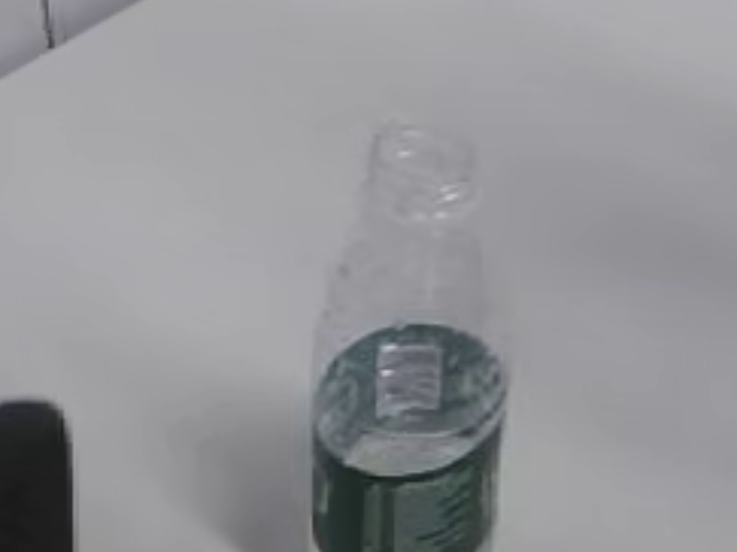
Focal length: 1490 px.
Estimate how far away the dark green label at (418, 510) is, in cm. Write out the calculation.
True span ≈ 5.7 cm
Edge pixels: (312, 517), (497, 505)
Span in pixels = √((497 - 312)² + (517 - 505)²) = 185 px
Depth = focal length · true span / span in pixels = 1490 · 5.7 / 185 = 45.9 cm
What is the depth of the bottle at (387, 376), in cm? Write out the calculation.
True span ≈ 5.6 cm
Edge pixels: (317, 375), (505, 380)
Span in pixels = √((505 - 317)² + (380 - 375)²) = 188 px
Depth = focal length · true span / span in pixels = 1490 · 5.6 / 188 = 44.4 cm
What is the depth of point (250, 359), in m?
0.565
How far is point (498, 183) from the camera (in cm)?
65.6
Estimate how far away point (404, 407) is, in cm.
43.3
